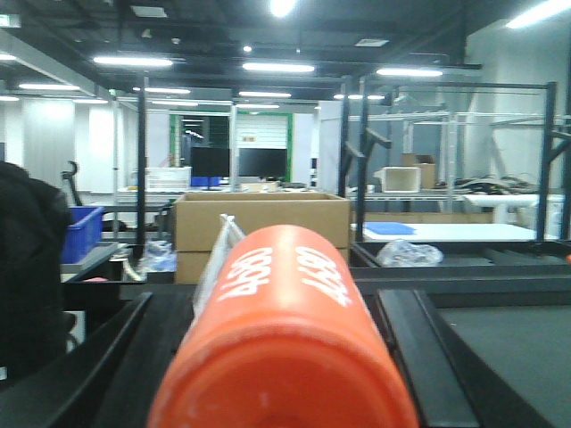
<question>By how much does the camera's distance to pixel (417, 262) exceed its distance to pixel (214, 408)? In inches, please. A rough figure will do. Write numbers in words.</question>
<answer>Sixty-nine inches</answer>
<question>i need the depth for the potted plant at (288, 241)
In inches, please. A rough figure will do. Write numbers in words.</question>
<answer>Not in view</answer>
<question>Find a blue bin and give the pixel.</question>
<answer>(82, 233)</answer>
